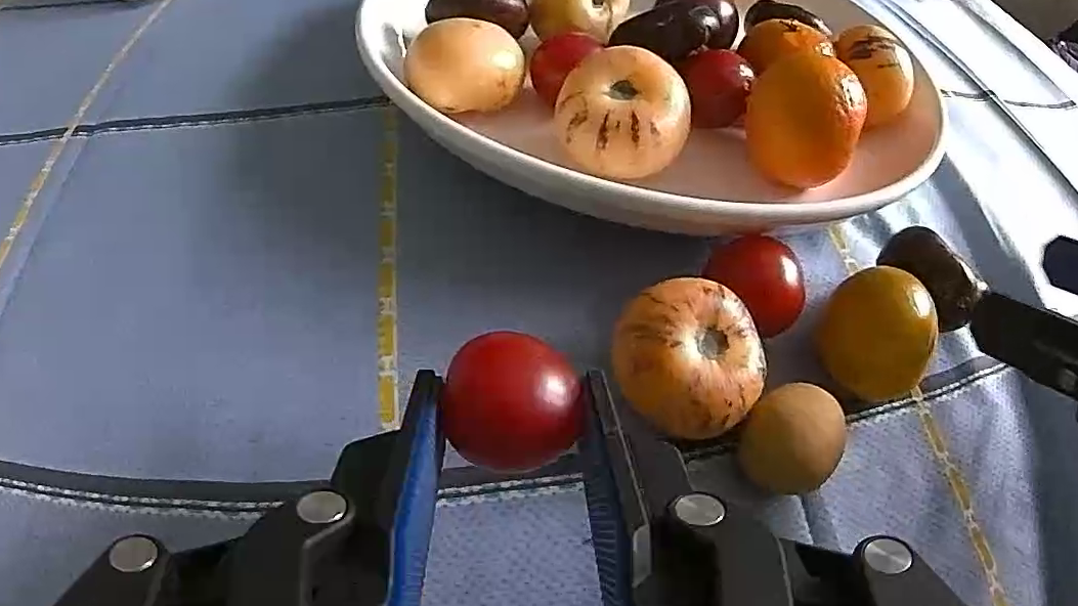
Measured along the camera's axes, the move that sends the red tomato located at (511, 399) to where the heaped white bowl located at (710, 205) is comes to 2.1in right, 1.4in up and 2.2in forward.
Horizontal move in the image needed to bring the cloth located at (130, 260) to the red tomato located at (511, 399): right.
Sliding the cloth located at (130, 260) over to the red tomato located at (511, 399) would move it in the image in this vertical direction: down.
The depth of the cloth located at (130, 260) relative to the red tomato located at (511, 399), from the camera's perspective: farther.
